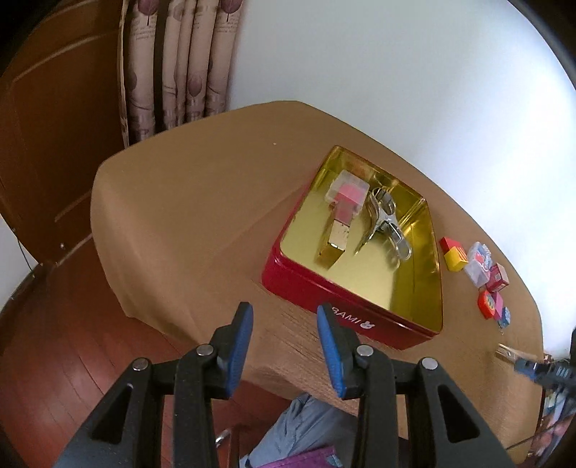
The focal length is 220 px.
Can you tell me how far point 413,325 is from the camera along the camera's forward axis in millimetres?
153

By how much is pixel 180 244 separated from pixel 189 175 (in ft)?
0.357

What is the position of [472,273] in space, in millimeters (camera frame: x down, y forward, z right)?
(48, 286, 332)

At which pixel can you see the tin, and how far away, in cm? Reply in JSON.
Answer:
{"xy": [345, 309], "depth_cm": 16.9}

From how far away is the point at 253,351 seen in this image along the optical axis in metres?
0.163

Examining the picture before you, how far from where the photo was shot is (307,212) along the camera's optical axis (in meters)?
0.266

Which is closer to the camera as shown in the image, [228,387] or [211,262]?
[228,387]

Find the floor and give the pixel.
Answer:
(54, 341)

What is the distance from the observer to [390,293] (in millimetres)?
228

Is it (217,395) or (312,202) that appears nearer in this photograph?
(217,395)

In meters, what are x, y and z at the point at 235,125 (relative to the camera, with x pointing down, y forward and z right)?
(-0.224, 0.363, -0.092)

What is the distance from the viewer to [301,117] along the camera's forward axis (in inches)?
18.10

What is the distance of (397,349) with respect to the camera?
0.618ft

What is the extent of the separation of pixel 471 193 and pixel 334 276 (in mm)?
523

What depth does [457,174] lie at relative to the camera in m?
0.429

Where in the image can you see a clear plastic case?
(347, 192)

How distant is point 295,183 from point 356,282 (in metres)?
0.156

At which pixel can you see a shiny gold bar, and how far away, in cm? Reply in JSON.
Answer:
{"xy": [332, 245], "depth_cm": 21.3}

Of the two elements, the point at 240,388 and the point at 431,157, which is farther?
the point at 240,388

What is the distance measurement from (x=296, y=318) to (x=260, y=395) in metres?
0.562

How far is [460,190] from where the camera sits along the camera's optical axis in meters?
0.443
